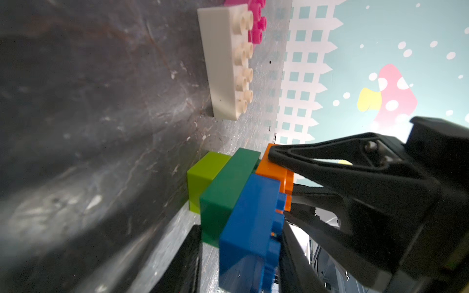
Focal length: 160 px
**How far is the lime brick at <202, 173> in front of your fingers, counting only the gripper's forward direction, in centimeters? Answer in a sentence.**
Only counting the approach direction, the lime brick at <202, 173> is forward of the fingertip plane by 2.3 cm.

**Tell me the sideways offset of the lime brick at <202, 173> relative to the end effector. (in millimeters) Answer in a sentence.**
Measured sideways from the fingers, the position of the lime brick at <202, 173> is 22 mm left.

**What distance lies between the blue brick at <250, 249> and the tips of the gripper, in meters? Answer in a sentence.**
Measured at the fingertips, my distance to the blue brick at <250, 249> is 0.027 m.

